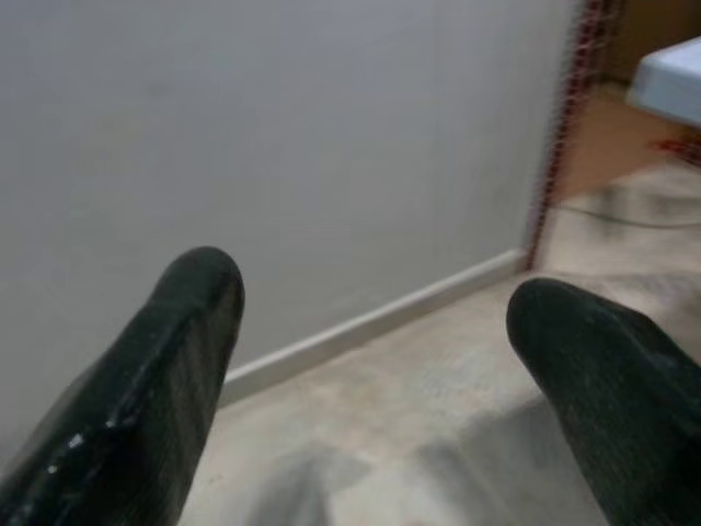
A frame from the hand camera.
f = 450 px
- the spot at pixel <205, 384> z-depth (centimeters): 8
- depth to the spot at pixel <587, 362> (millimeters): 77
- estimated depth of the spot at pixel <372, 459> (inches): 36
